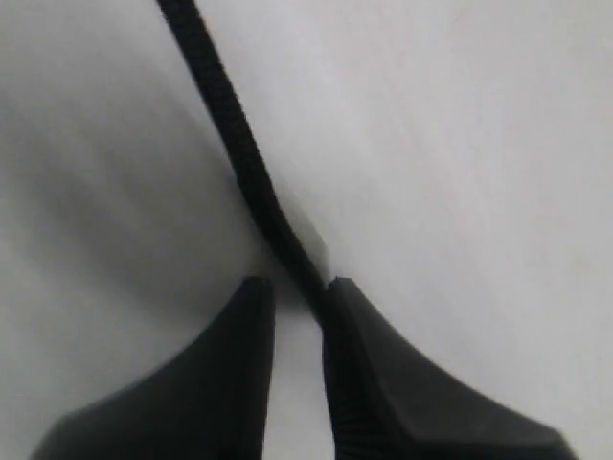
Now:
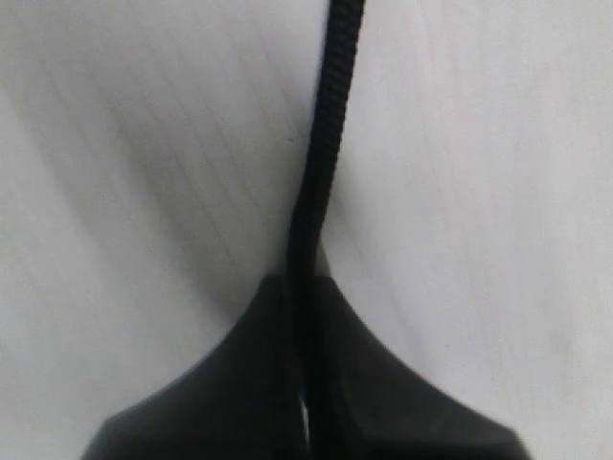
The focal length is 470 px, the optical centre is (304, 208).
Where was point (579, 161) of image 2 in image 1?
[504, 81]
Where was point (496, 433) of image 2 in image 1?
on the gripper
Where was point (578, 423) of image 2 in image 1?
[557, 323]
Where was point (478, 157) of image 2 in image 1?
[417, 93]
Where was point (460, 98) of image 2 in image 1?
[390, 41]
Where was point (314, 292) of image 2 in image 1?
on the gripper
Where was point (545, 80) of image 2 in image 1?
[459, 13]
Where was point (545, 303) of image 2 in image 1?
[503, 217]
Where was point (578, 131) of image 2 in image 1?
[498, 54]
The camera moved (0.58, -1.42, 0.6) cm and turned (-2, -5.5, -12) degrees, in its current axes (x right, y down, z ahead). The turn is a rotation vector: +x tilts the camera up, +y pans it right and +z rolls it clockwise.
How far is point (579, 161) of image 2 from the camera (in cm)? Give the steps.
In image 1: (504, 81)
Lens distortion: small
Corrected for the turn = (504, 81) rotated by (2, 5.5, 12) degrees = (587, 109)
Parallax in y = 109 − 161 = -52 px
Pixels from centre = 109 − 208 = -99 px
Depth = (focal length × move down − pixels from centre × move ahead) ÷ parallax = (470 × (-1.42) − (-99) × 0.6) ÷ (-52) = (-667.4 − (-59.4)) ÷ (-52) = -608 ÷ (-52) = 11.7 cm
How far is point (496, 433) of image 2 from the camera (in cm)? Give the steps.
In image 1: it moves with the camera, so can't triangulate
Depth ≈ 5.5 cm
